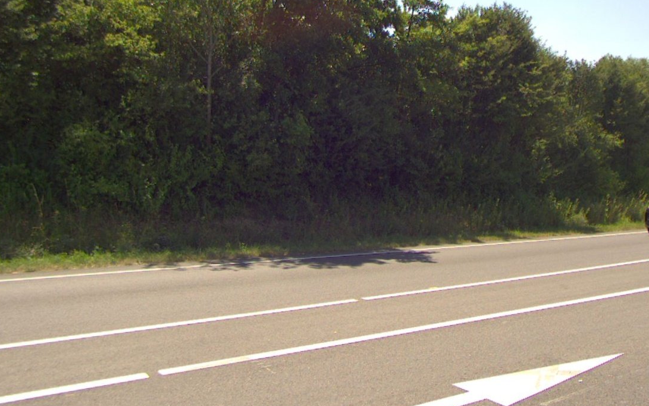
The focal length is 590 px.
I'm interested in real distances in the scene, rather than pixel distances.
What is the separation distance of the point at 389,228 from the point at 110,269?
9129 mm

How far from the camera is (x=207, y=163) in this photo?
47.0 ft

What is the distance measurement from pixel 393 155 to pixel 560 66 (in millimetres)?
13327

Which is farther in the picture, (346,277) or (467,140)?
(467,140)

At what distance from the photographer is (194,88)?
1396 centimetres

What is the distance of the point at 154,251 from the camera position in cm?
1072

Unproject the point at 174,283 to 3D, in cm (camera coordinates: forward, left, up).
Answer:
(794, 202, -104)

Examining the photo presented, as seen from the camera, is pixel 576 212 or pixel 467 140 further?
pixel 576 212

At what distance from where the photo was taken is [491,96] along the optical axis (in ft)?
66.1

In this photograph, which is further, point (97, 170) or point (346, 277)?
point (97, 170)

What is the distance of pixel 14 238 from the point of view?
446 inches

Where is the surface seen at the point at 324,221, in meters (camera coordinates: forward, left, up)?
(15.97, -0.01, -0.49)

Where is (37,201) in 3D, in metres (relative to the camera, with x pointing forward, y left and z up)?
(12.50, 6.12, 0.03)

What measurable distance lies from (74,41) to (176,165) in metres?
3.49

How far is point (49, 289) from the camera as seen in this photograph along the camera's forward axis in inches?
290

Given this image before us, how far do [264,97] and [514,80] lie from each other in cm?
1108

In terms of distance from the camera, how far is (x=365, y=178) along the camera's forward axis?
18.7 m

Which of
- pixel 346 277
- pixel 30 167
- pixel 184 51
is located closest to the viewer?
pixel 346 277

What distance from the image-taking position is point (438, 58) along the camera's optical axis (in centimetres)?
2008

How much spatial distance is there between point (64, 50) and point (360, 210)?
8.71m

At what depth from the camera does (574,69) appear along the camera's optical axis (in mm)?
27705

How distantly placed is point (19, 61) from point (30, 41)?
0.55 m

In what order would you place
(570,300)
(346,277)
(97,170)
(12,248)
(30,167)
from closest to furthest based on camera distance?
(570,300) → (346,277) → (12,248) → (30,167) → (97,170)
